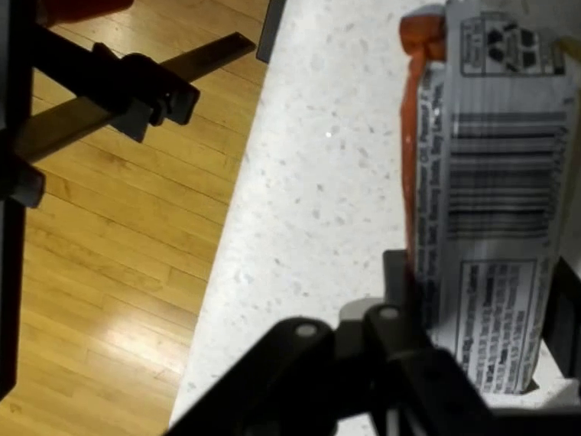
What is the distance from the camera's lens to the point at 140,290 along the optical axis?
1.52 metres

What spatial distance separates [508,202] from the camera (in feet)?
0.39

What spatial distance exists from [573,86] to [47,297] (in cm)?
171.3

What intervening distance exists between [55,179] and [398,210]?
136.8 centimetres

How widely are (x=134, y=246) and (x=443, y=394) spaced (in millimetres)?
1425

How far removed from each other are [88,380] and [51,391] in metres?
0.16

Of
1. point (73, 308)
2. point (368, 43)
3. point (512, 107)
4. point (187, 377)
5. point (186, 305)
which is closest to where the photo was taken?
point (512, 107)

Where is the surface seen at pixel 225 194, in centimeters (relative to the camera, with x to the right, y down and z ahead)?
(-14.2, -5.2, 129.4)

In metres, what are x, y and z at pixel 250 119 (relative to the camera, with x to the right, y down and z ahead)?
(-0.080, -0.203, 1.180)

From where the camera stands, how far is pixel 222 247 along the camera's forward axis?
222 millimetres

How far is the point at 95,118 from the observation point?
276 mm

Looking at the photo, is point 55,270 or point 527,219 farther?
point 55,270

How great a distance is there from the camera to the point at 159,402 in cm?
173.1

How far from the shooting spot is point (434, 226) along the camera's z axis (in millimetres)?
127

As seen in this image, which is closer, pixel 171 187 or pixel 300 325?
pixel 300 325

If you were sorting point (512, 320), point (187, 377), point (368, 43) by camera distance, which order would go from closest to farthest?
point (512, 320) < point (368, 43) < point (187, 377)

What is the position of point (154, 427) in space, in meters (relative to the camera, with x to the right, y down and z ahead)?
(-0.414, 0.652, 1.802)

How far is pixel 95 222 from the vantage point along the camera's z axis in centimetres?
145.4

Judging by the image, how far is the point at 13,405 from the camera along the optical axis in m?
1.95

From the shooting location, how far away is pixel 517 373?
0.476ft

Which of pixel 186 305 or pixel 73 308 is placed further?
pixel 73 308

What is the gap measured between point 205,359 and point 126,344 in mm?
1477

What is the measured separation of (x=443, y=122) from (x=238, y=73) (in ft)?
3.50
